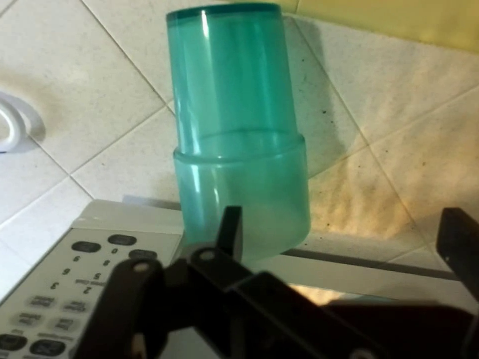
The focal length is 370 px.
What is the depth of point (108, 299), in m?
0.094
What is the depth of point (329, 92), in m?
0.259
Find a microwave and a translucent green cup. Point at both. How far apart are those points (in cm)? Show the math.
Microwave: pixel (126, 216), depth ~ 27.5 cm
Translucent green cup: pixel (237, 99), depth ~ 20.0 cm
Gap in the image plane ~ 11.4 cm
Depth gap = 27.5 - 20.0 = 7.5 cm
Total distance = sqrt(gap in the image plane**2 + depth gap**2) = sqrt(11.4**2 + 7.5**2) = 13.6 cm
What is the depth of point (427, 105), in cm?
25.9
